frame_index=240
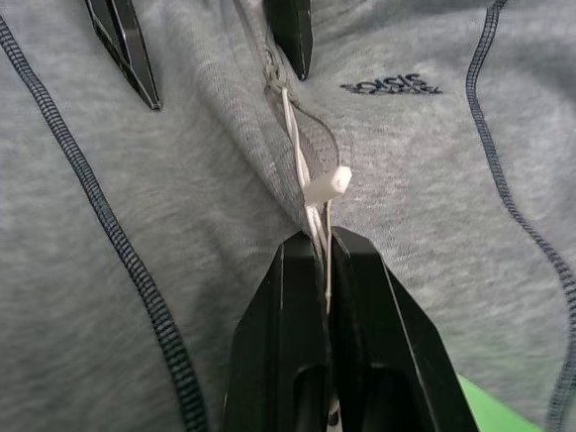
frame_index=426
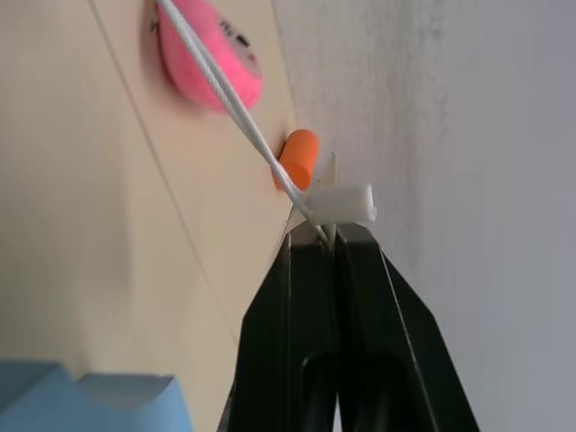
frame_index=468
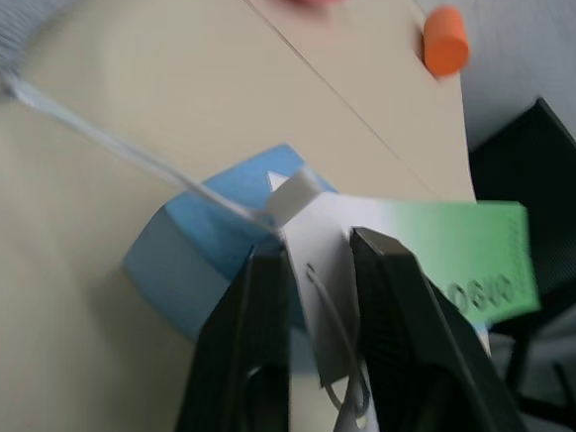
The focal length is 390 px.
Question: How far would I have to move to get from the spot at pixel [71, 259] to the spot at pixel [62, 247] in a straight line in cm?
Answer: Approximately 0.5 cm

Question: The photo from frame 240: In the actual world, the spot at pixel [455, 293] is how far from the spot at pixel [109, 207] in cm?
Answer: Approximately 10.1 cm

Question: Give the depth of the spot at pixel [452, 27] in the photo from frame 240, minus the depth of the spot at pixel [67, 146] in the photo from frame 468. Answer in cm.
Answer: 2.3 cm

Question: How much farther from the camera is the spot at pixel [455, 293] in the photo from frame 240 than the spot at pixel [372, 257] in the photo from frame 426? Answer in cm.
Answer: 3.4 cm

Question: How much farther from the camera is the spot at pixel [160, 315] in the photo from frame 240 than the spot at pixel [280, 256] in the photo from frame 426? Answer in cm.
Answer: 2.1 cm

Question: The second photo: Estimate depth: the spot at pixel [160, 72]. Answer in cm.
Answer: Approximately 24.6 cm

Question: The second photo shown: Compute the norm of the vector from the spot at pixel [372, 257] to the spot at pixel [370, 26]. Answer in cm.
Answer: Approximately 54.1 cm

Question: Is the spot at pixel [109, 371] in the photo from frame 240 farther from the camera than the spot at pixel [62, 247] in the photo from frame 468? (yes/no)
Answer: No

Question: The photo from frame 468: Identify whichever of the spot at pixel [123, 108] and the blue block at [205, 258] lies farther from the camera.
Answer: The spot at pixel [123, 108]

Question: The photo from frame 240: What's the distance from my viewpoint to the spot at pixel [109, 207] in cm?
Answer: Approximately 11.2 cm

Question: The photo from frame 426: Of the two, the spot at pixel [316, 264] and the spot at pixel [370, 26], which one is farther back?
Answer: The spot at pixel [370, 26]

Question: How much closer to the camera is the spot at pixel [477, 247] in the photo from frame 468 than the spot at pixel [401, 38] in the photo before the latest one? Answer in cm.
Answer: 40.2 cm

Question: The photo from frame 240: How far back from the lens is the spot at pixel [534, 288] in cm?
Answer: Approximately 11.3 cm

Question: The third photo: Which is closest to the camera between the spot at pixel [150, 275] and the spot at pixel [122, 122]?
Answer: The spot at pixel [150, 275]

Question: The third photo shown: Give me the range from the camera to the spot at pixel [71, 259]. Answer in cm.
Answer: Approximately 12.6 cm

